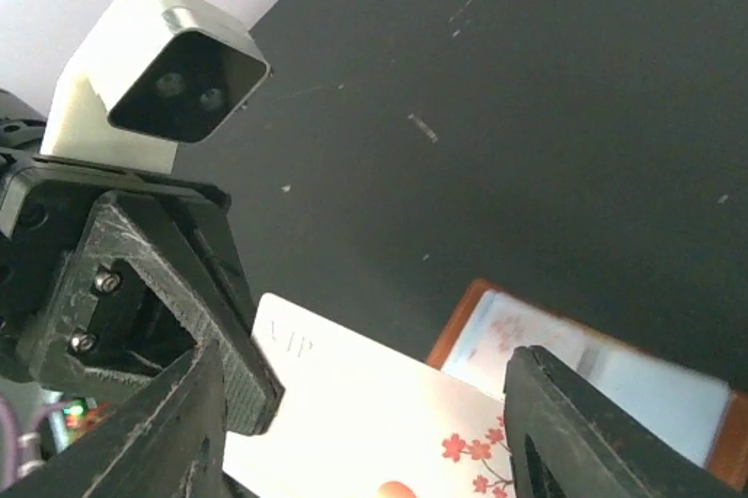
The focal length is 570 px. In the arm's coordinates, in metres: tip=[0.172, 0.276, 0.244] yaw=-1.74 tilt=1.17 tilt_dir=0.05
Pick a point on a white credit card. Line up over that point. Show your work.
White credit card: pixel (376, 439)
Spot straight below the gripper: (473, 445)
Gap right in the image ~ -0.025 m
Gap up in the image ~ 0.004 m
Image right, in the arm's axes = (cos(yaw), sin(yaw)) = (cos(-1.74), sin(-1.74)) = (-0.168, -0.986)
Image up, in the arm's axes = (-sin(yaw), cos(yaw)) = (0.986, -0.168)
Move = gap right * image right + gap up * image up = -0.025 * (-0.168, -0.986) + 0.004 * (0.986, -0.168) = (0.008, 0.024) m
Goal = tip + move = (0.172, 0.276) + (0.008, 0.024) = (0.180, 0.300) m
Distance to move = sqrt(0.008**2 + 0.024**2) = 0.025 m
Lined up already (within 0.02 m)? 0.025 >= 0.02, so no
